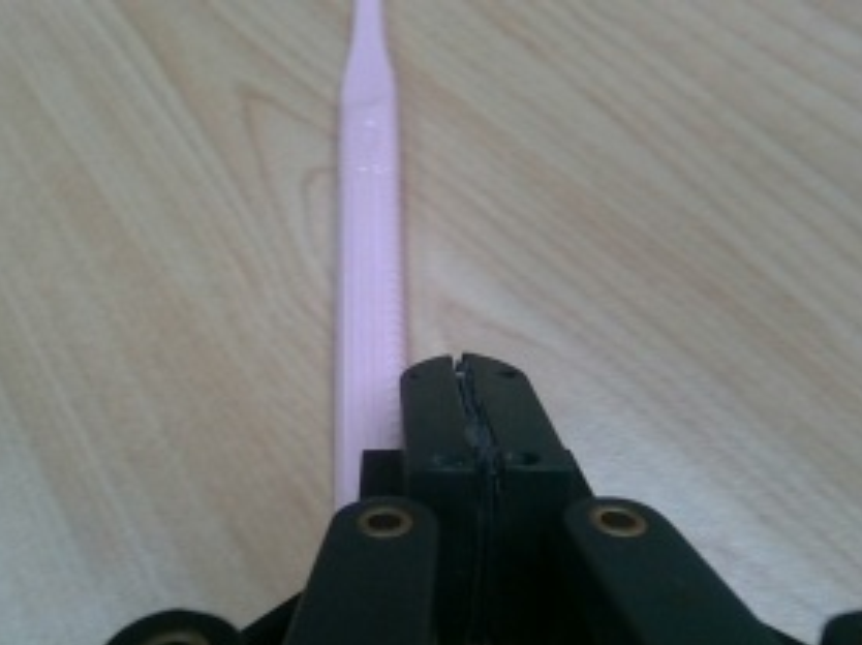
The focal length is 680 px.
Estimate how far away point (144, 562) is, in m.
0.114
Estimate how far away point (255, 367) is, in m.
0.127
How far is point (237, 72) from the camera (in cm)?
15.7
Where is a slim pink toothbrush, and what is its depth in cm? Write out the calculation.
Pixel: (367, 234)
Opposite edges: (339, 254), (401, 254)
Apparent size = 401 - 339 = 62 px
Actual size ≈ 1.2 cm
Depth = focal length × actual size / apparent size = 680 × 1.2 / 62 = 13.2 cm
